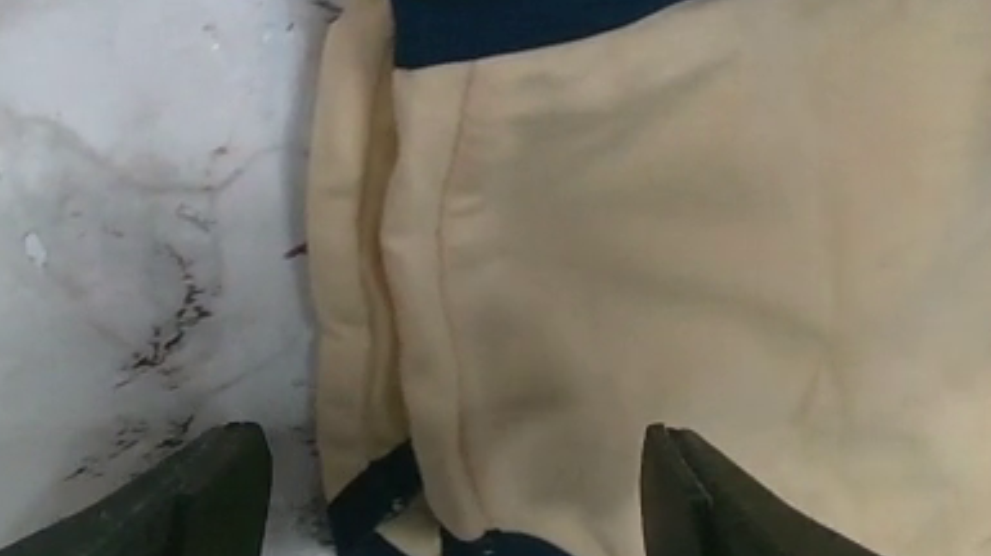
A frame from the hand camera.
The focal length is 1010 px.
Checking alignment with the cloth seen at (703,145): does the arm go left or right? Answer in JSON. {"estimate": "right"}
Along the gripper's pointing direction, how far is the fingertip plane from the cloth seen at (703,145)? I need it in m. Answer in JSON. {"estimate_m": 0.050}
